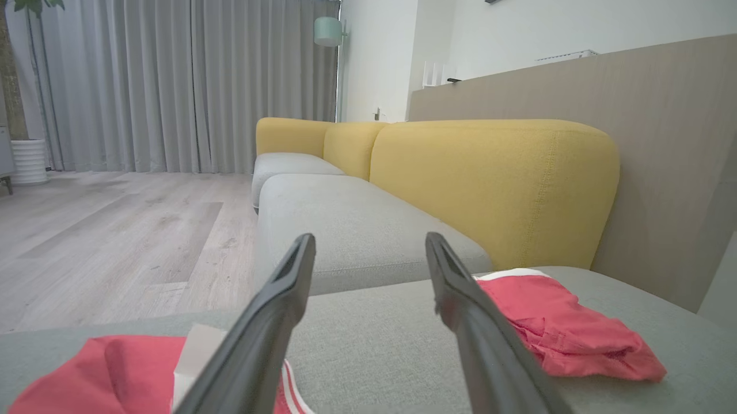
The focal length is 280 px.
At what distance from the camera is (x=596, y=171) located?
2.210ft

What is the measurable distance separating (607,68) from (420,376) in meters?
1.01

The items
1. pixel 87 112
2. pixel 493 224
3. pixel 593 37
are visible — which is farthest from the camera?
pixel 87 112

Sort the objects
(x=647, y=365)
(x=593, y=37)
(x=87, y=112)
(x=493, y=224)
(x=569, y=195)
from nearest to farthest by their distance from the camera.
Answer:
(x=647, y=365) → (x=569, y=195) → (x=493, y=224) → (x=593, y=37) → (x=87, y=112)

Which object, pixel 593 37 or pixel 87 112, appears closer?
pixel 593 37

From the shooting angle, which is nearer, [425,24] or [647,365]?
[647,365]

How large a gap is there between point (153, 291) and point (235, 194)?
1.52 metres

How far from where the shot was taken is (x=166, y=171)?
3.01 meters

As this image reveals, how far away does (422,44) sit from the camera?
1.74 metres

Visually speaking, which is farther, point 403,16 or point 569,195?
point 403,16

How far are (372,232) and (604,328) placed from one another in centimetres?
48.8

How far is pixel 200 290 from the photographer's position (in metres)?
1.01

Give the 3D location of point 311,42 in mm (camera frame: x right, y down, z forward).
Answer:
(-661, -2053, 3189)

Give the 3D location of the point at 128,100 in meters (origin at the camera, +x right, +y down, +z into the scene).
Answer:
(-2.425, -1.211, 2.735)

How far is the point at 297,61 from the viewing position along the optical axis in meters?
3.20

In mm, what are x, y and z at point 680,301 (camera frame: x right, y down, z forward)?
(775, 201, 656)

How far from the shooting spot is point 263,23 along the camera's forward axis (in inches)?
116.93

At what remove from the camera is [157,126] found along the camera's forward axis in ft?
9.43

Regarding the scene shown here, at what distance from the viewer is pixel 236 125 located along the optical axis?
10.331ft

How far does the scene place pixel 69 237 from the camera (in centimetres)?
129.5

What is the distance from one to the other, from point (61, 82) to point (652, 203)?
4.24m

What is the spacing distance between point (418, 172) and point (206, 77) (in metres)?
2.93

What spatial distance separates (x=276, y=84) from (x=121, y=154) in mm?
1773
